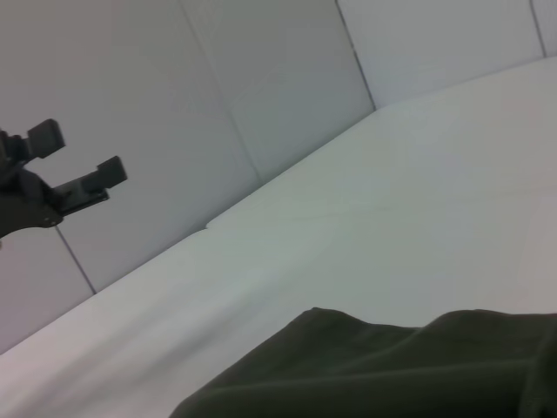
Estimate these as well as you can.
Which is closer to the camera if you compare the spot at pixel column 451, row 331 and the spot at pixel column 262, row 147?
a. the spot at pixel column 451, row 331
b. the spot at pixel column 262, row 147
a
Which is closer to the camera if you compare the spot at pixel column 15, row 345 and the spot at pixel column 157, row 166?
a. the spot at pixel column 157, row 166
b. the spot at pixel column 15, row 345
b
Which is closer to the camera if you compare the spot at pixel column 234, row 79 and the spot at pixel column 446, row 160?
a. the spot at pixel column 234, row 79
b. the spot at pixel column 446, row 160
b
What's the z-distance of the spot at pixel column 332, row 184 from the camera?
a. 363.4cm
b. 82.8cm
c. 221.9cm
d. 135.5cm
b
